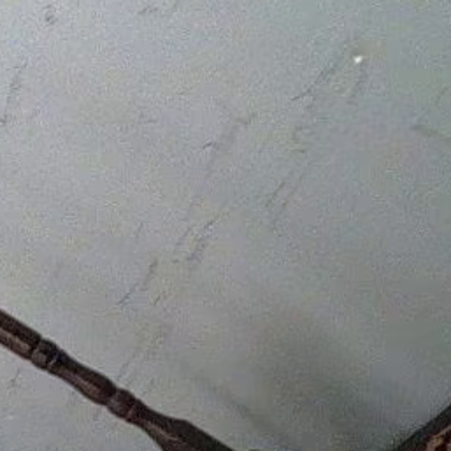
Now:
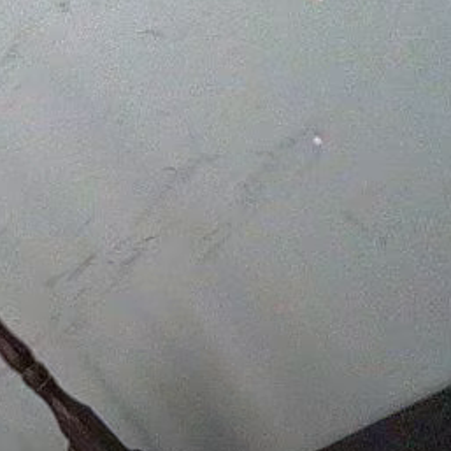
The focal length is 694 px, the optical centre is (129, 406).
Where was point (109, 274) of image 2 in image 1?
[179, 274]
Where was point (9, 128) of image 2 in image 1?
[36, 160]
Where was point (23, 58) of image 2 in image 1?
[28, 86]
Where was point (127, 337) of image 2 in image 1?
[216, 333]
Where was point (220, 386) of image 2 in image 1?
[330, 357]
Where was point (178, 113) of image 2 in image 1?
[197, 84]
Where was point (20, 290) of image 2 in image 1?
[96, 316]
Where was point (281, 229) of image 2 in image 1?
[347, 169]
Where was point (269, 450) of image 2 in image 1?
[405, 410]
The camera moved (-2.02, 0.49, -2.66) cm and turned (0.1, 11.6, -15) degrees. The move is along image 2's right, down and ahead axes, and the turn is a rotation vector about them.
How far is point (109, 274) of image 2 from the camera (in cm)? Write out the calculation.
Match in image 1: (179, 274)
Lens distortion: small
Without the rotation = (179, 274) rotated by (-0.1, -11.6, 15) degrees = (72, 274)
Disparity in x = 72 - 109 = -37 px
Pixels from centre = 72 - 129 = -57 px
Depth = (focal length * move right - pixels from centre * move ahead) / disparity = (694 * (-2.02) - (-57) * (-2.66)) / (-37) = (-1401.88 - 151.62) / (-37) = -1553.5 / (-37) = 42.0 cm
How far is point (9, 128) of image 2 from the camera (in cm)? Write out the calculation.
Match in image 1: (36, 160)
Lens distortion: small
Without the rotation = (36, 160) rotated by (-0.1, -11.6, 15) degrees = (-40, 117)
Disparity in x = -40 - 9 = -49 px
Pixels from centre = -40 - 129 = -169 px
Depth = (focal length * move right - pixels from centre * move ahead) / disparity = (694 * (-2.02) - (-169) * (-2.66)) / (-49) = (-1401.88 - 449.54) / (-49) = -1851.42 / (-49) = 37.8 cm
